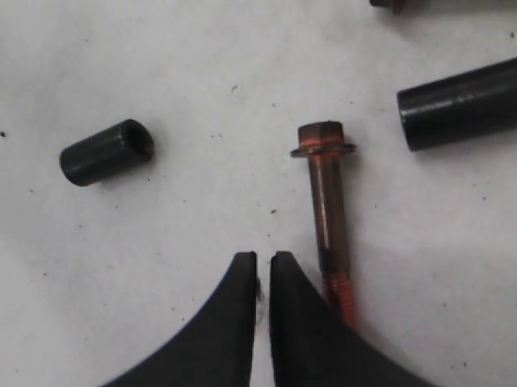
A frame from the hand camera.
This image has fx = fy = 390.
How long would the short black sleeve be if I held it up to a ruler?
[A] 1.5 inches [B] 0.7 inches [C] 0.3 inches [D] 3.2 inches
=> [A]
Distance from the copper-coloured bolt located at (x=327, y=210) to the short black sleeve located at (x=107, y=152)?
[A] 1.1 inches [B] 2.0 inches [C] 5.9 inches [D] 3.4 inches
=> [D]
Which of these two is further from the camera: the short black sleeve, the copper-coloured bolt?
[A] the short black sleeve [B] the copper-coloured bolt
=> [A]
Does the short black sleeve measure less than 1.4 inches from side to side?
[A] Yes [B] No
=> [A]
